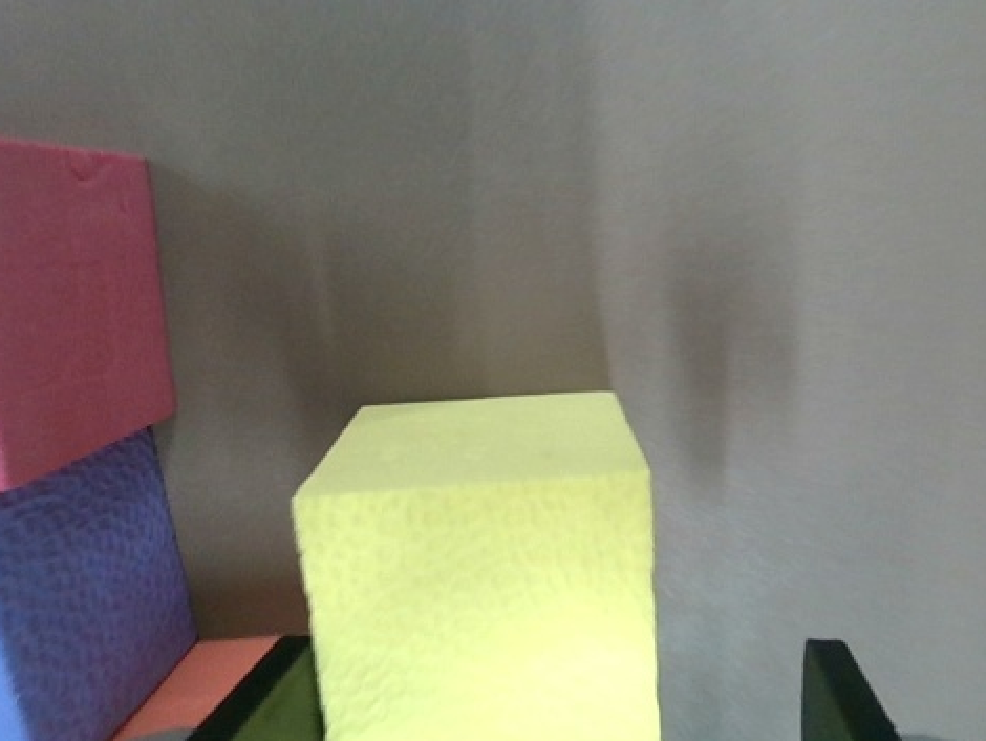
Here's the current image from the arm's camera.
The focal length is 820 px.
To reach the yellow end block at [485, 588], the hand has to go left.
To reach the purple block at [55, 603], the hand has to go left.
